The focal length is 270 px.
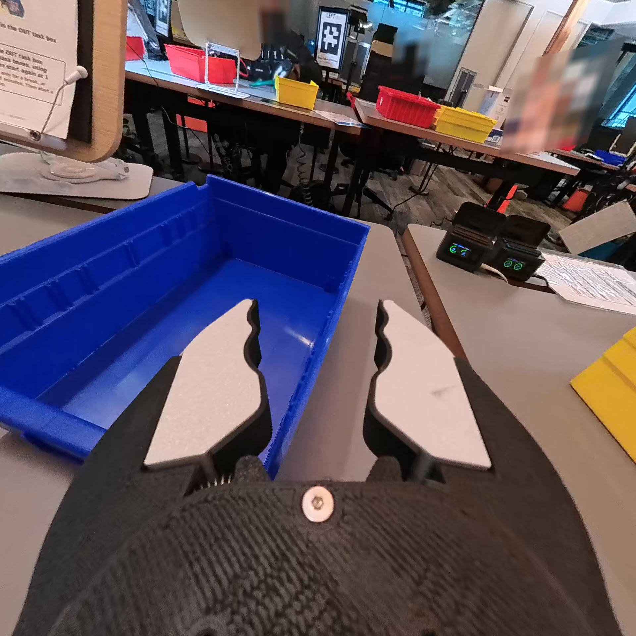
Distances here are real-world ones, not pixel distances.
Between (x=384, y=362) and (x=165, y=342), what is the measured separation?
24.5 cm

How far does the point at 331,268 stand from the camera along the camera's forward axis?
1.169 ft

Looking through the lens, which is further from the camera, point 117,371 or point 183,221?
point 183,221

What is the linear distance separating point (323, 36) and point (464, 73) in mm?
1528

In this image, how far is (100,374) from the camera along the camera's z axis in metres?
0.231

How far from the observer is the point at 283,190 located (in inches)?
92.93

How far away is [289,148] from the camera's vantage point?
1741mm

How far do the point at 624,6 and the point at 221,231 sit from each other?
8232mm

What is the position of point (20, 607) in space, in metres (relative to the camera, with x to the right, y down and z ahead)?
(-0.154, 0.150, 0.139)

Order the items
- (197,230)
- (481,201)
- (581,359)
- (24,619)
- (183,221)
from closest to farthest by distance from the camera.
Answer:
1. (24,619)
2. (183,221)
3. (197,230)
4. (581,359)
5. (481,201)

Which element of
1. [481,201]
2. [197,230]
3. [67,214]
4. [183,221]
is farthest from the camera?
[481,201]

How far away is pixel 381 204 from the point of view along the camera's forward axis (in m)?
2.384

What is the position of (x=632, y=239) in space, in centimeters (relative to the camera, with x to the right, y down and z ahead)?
(255.1, -63.2, 216.2)

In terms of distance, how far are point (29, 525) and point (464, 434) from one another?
24.8cm

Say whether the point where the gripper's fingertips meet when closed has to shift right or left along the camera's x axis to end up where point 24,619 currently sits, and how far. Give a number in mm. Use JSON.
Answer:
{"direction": "left", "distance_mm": 45}

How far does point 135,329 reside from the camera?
26.9 centimetres

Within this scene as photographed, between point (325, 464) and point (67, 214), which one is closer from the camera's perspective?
point (325, 464)

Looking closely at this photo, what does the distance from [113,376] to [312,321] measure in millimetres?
202

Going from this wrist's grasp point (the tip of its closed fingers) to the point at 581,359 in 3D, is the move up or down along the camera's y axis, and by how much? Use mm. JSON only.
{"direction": "down", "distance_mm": 64}

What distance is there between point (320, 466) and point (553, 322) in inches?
16.63

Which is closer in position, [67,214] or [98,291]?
[98,291]

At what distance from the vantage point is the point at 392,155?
1.930 m

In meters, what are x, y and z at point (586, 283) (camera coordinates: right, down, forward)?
(0.536, -0.069, 0.532)

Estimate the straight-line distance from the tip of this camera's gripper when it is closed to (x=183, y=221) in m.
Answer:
0.244

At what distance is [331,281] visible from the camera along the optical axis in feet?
1.207

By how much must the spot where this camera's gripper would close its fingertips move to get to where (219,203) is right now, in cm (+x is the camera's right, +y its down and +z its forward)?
(-12.7, -13.9, 19.9)

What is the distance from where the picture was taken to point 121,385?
0.228 meters
